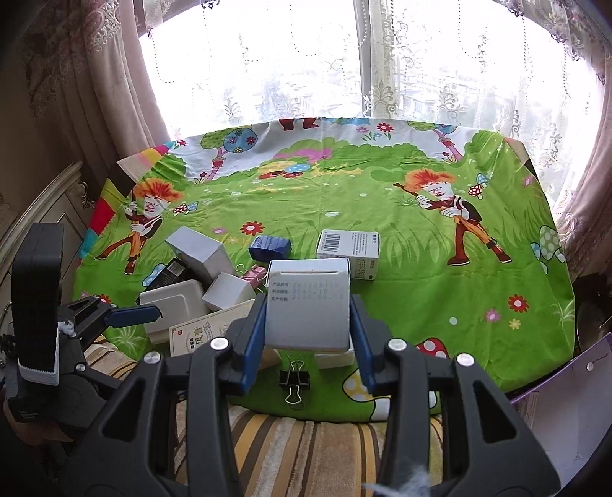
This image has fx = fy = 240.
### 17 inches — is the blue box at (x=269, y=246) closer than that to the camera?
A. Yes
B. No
A

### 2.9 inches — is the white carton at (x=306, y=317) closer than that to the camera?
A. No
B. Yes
A

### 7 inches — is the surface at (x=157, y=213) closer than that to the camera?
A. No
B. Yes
A

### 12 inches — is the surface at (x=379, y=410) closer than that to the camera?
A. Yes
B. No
A

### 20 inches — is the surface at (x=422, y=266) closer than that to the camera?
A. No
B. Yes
B

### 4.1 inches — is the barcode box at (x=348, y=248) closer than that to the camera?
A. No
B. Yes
A

